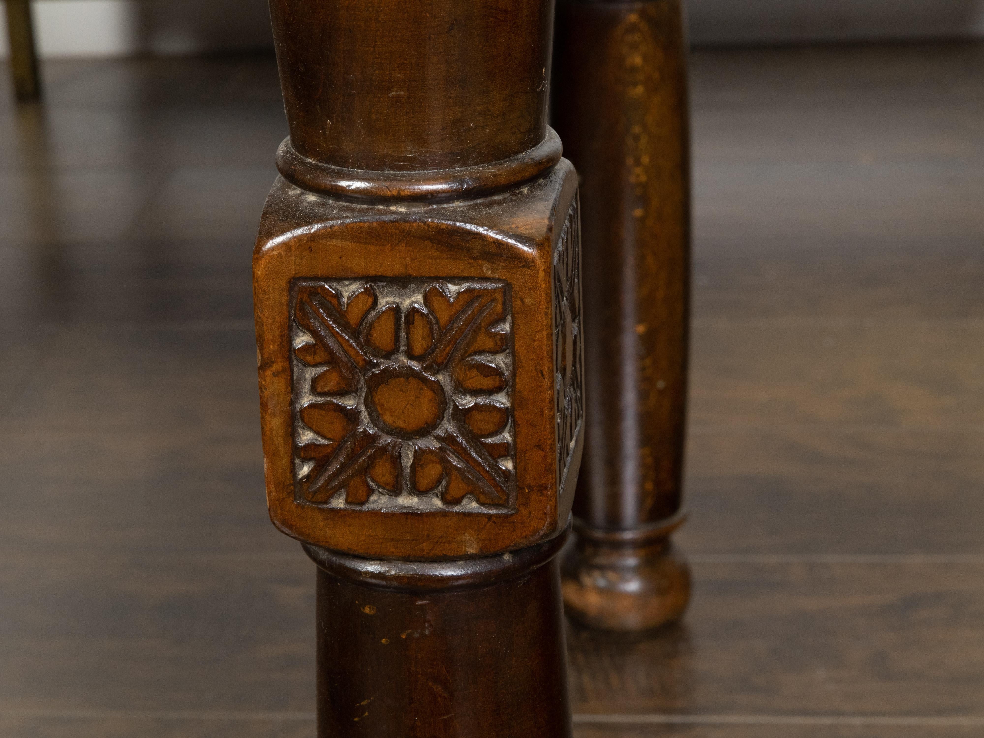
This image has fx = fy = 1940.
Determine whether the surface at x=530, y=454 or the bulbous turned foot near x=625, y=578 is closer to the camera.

the surface at x=530, y=454

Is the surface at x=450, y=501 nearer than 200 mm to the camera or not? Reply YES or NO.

NO

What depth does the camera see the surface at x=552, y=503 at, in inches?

around 16.8 in

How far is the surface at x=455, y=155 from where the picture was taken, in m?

around 0.413 m

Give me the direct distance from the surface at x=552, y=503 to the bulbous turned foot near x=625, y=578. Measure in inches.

around 12.6 in

